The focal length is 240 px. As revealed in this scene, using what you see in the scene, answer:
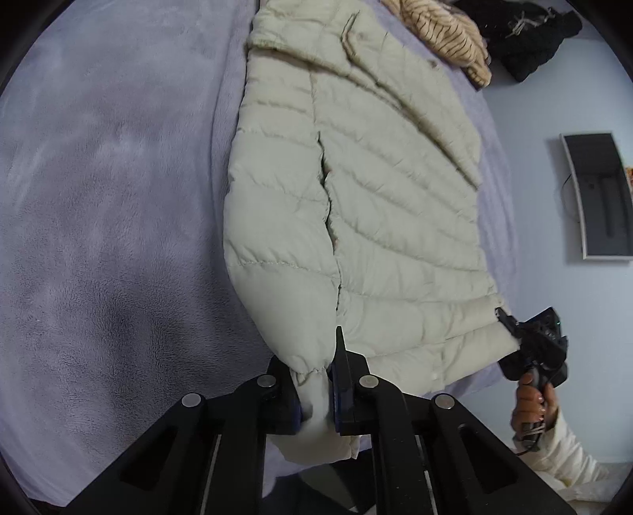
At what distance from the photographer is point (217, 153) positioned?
0.142 meters

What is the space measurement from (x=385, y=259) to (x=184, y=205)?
0.503ft

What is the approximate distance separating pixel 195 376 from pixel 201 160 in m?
0.143

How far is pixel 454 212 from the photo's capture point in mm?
297

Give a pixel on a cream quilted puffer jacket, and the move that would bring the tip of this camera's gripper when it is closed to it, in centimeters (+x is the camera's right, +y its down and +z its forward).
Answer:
(367,190), offset (4.0, -10.0, 5.8)

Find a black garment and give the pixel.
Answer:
(530, 35)

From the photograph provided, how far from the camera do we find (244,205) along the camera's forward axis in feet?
0.378

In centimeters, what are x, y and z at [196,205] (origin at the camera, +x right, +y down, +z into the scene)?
(-7.7, -4.1, 13.7)

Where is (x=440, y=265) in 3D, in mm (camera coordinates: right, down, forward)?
(140, -6, 256)

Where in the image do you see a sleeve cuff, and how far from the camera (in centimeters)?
(312, 396), 8.2 centimeters

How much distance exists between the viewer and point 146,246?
0.120 meters

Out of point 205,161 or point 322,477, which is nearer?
point 205,161

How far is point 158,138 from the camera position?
120 millimetres

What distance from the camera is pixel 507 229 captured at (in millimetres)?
502

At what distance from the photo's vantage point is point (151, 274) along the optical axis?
4.77 inches

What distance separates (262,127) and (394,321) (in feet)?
0.563

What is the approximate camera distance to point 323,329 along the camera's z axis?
10.0cm

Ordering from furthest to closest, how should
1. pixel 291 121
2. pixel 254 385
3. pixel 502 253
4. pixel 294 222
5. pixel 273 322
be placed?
pixel 502 253
pixel 291 121
pixel 294 222
pixel 273 322
pixel 254 385

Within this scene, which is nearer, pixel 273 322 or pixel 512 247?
pixel 273 322

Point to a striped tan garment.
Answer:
(442, 35)

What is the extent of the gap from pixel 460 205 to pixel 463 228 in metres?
0.036

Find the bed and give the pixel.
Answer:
(110, 206)
